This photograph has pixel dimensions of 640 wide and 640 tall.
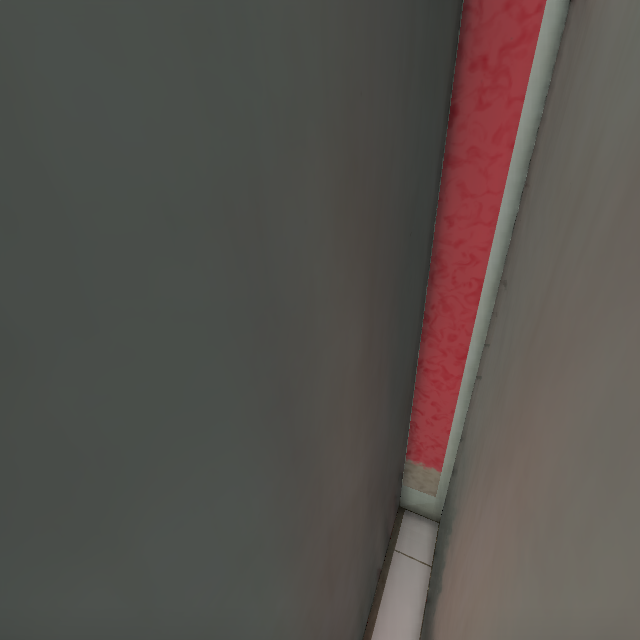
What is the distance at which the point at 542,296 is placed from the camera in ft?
0.762

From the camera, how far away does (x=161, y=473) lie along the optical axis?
0.116m

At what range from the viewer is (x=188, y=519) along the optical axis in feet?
0.439

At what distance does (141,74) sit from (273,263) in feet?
0.271

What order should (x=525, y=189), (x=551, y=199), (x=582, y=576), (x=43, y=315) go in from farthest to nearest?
(x=525, y=189), (x=551, y=199), (x=582, y=576), (x=43, y=315)

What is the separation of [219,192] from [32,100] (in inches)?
2.15

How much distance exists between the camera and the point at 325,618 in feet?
1.314

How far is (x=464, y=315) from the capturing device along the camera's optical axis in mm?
687

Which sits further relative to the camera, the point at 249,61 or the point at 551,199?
the point at 551,199

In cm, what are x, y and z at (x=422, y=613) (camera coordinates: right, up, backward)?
(26.9, -77.1, -88.1)

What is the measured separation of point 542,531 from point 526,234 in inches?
13.41

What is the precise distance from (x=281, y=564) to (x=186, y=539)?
0.134 meters

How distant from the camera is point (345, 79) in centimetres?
18.7

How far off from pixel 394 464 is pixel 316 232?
709mm

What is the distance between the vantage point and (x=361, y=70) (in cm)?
20.4

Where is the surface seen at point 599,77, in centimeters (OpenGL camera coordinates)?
(16.6, 14.4, -19.9)

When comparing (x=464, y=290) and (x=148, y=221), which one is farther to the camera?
(x=464, y=290)

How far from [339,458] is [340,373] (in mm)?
101

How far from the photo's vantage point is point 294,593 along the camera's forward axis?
0.275 metres

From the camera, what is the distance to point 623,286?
0.111 metres

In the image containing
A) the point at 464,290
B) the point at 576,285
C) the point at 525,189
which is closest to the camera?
the point at 576,285

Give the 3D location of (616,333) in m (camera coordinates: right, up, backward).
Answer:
(0.096, -0.004, -0.109)
